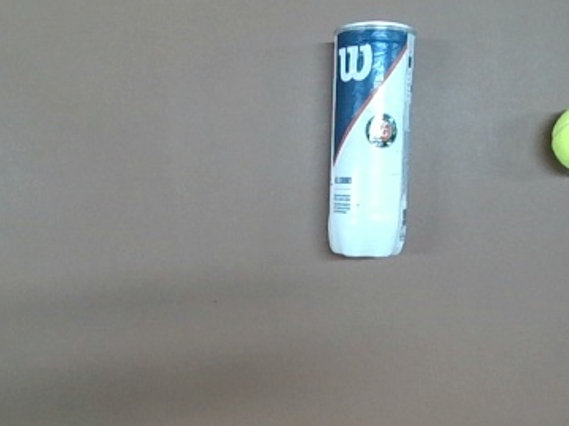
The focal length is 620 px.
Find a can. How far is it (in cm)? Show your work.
Location: (373, 54)
Edges: (366, 255), (375, 21)
Size in pixels = sqrt((375 - 366)^2 + (255 - 21)^2) = 234 px
Real size ≈ 20.9 cm
Distance = focal length * real size / size in pixels = 620 * 20.9 / 234 = 55.4 cm
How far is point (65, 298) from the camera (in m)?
0.657
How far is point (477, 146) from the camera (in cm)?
62.6
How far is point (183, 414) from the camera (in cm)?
67.3
